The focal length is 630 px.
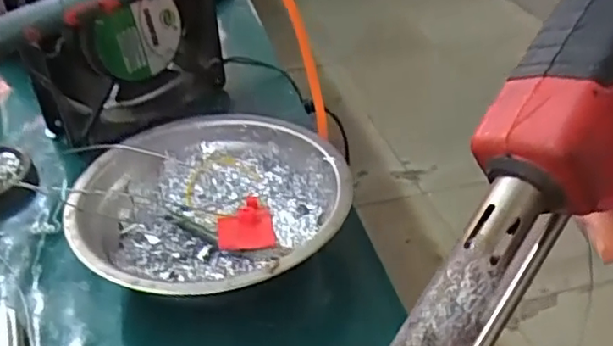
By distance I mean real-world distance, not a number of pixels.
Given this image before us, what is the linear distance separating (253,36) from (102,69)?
0.141m

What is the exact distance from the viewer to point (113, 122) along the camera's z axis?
426 mm

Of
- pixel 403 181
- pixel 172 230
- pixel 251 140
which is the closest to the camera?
pixel 172 230

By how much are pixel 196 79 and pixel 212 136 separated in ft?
0.381

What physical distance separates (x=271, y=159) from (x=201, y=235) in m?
0.061

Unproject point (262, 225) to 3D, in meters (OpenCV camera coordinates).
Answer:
(-0.022, 0.026, 0.311)

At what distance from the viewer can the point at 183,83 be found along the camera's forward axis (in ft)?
1.486

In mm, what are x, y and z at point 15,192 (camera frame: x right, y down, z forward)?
(-171, 12, 371)

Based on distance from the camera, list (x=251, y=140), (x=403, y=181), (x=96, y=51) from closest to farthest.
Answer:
(x=251, y=140)
(x=96, y=51)
(x=403, y=181)

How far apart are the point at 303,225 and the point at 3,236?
0.163m

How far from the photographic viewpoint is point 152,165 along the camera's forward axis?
341 mm

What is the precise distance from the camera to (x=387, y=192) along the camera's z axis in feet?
5.208

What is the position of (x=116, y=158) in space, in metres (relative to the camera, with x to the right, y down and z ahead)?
(-0.098, -0.008, 0.326)

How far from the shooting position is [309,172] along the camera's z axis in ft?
1.071

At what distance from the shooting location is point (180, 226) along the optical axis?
1.041 feet

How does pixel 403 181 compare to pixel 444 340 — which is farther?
pixel 403 181

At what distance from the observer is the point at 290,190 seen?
333mm

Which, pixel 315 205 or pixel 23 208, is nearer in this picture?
pixel 315 205

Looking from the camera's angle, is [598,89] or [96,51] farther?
[96,51]

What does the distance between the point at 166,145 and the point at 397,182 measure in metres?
1.313

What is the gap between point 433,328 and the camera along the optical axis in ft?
0.446

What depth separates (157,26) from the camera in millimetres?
413

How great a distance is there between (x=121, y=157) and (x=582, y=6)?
9.44 inches
